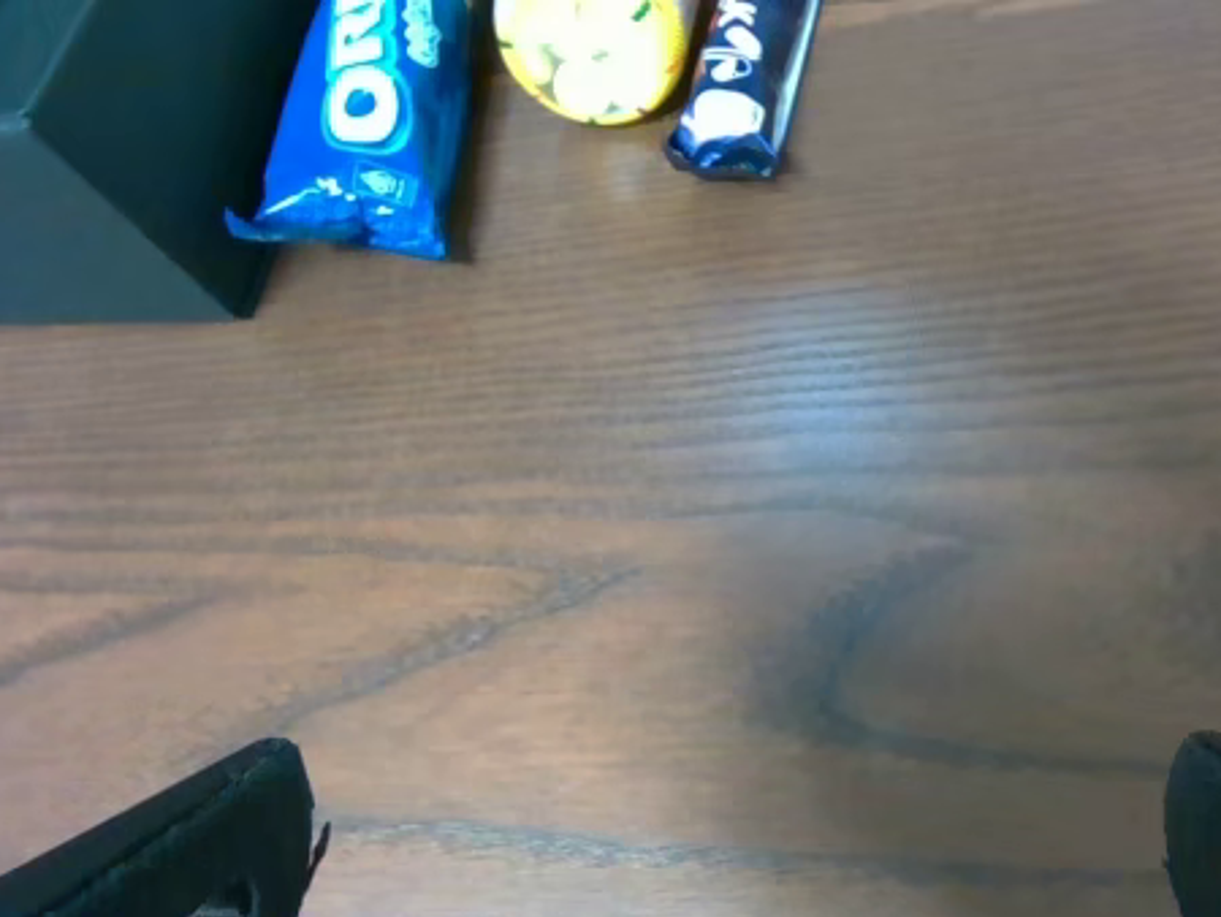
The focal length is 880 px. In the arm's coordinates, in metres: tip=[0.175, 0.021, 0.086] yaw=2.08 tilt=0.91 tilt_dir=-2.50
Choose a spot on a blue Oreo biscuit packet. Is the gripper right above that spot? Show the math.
Blue Oreo biscuit packet: at (373, 118)
Going straight down, the gripper lands at: (799, 866)
Gap right in the picture ≈ -0.113 m
Gap up in the picture ≈ 0.195 m
Picture right, in the arm's axes = (cos(yaw), sin(yaw)) = (cos(2.08), sin(2.08)) = (-0.487, 0.873)
Picture up, in the arm's axes = (-sin(yaw), cos(yaw)) = (-0.873, -0.487)
Move = gap right × picture right + gap up × picture up = -0.113 × (-0.487, 0.873) + 0.195 × (-0.873, -0.487) = (-0.115, -0.194) m
Target = tip + move = (0.175, 0.021) + (-0.115, -0.194) = (0.060, -0.173) m
Distance to move = √((-0.115)² + (-0.194)²) = 0.226 m
Lined up (within 0.02 m)? 0.226 ≥ 0.02, so no
